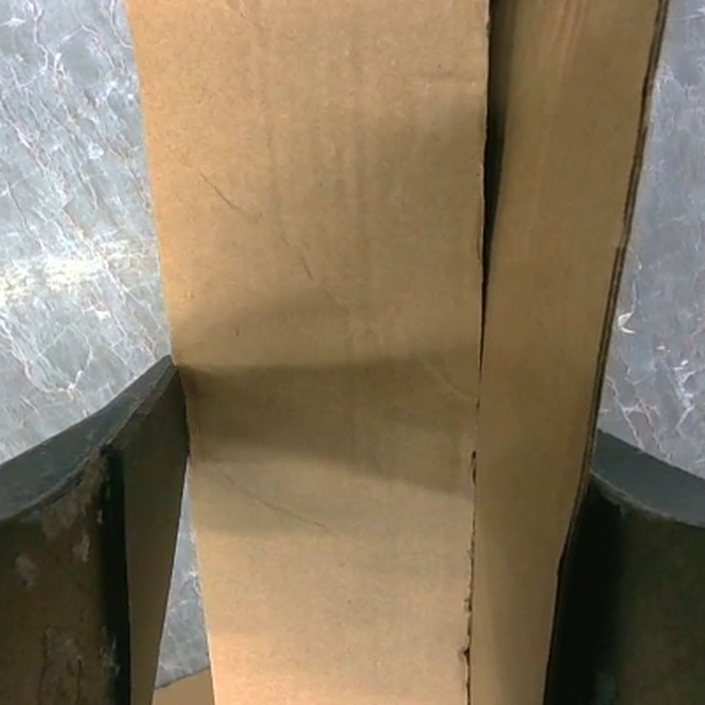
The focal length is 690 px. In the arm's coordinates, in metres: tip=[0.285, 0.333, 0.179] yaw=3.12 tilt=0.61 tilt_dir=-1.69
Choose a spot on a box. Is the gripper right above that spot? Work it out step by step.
Box: at (396, 129)
Going straight down, the gripper lands at: (329, 368)
Error right in the picture ≈ 0.009 m
Error up in the picture ≈ 0.052 m
Picture right, in the arm's axes = (cos(yaw), sin(yaw)) = (cos(3.12), sin(3.12)) = (-1.000, 0.022)
Picture up, in the arm's axes = (-sin(yaw), cos(yaw)) = (-0.022, -1.000)
Move = error right · picture right + error up · picture up = 0.009 · (-1.000, 0.022) + 0.052 · (-0.022, -1.000) = (-0.010, -0.052) m
New position = tip + move = (0.285, 0.333) + (-0.010, -0.052) = (0.275, 0.281) m
Distance to move = √((-0.010)² + (-0.052)²) = 0.053 m
Lined up (within 0.02 m)? 0.053 ≥ 0.02, so no
